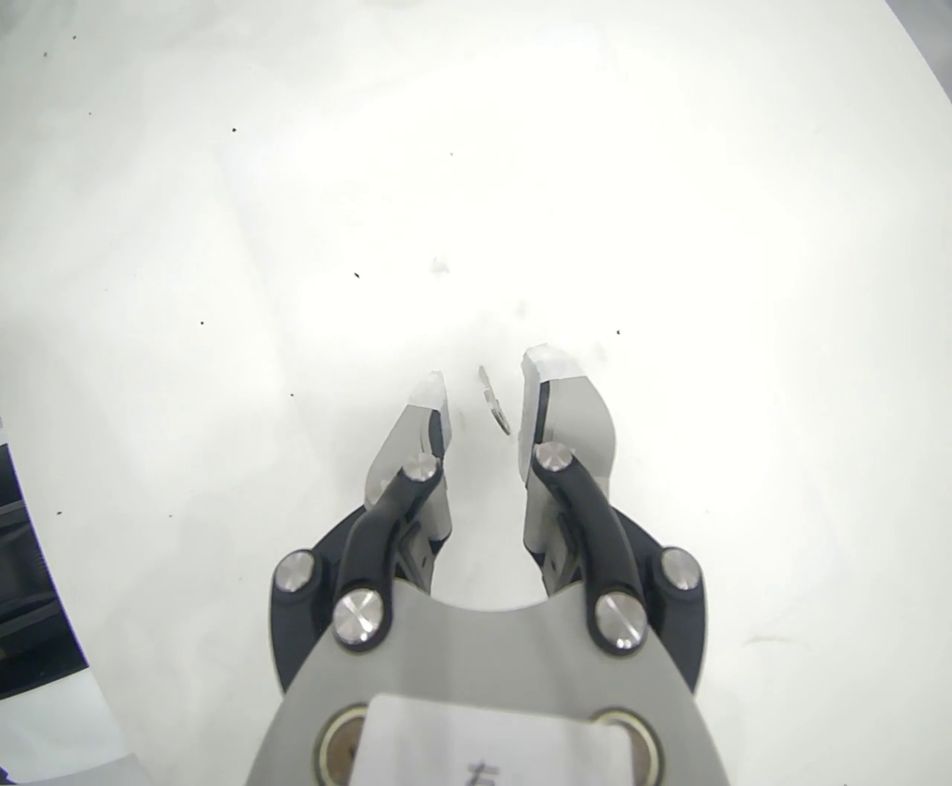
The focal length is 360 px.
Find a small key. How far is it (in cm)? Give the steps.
Position in the image: (494, 403)
Opposite edges: (478, 368), (507, 436)
Size in the image = √((507 - 478)² + (436 - 368)²) = 74 px
Real size ≈ 3.1 cm
Distance from the camera = focal length × real size / size in the image = 360 × 3.1 / 74 = 15.1 cm
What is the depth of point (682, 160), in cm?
16.9
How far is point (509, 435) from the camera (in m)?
0.152
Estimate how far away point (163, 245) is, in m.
0.155
